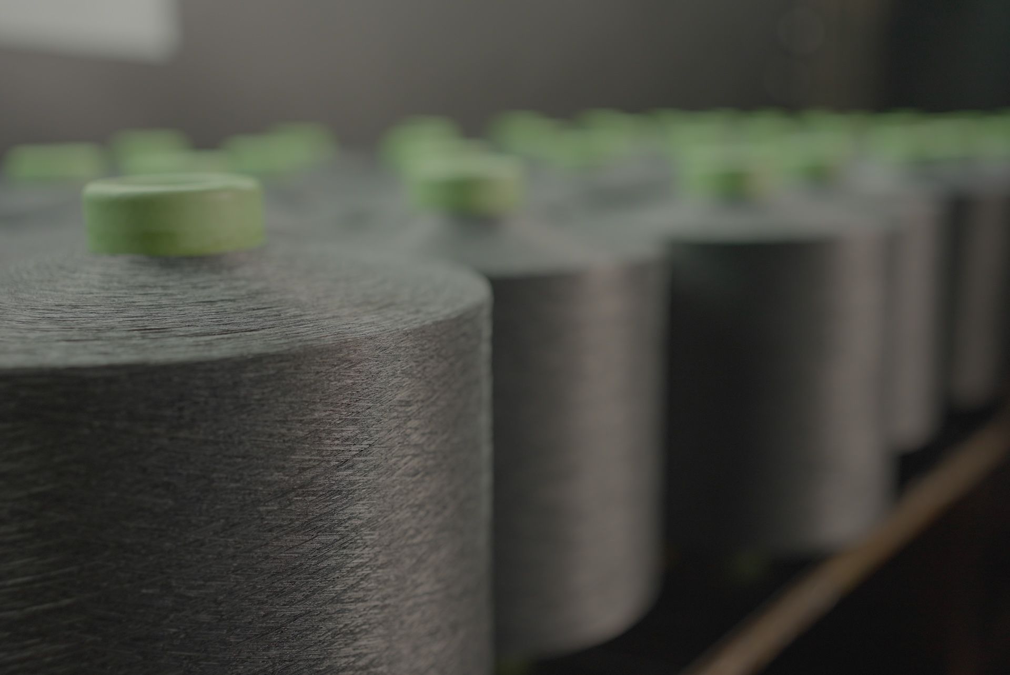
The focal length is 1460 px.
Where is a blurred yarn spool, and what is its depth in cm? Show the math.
Pixel: (559, 409)
Edge pixels: (515, 162), (600, 639)
Apparent size = √((600 - 515)² + (639 - 162)²) = 485 px
Physical size ≈ 25.8 cm
Depth = focal length · physical size / apparent size = 1460 · 25.8 / 485 = 77.7 cm
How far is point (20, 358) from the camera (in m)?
0.529
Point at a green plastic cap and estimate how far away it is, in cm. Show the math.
Pixel: (175, 214)
Edge pixels: (84, 214), (262, 212)
Apparent size = √((262 - 84)² + (214 - 212)²) = 178 px
Physical size ≈ 7.4 cm
Depth = focal length · physical size / apparent size = 1460 · 7.4 / 178 = 60.7 cm
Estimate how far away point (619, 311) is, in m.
0.780
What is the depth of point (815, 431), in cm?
91.6
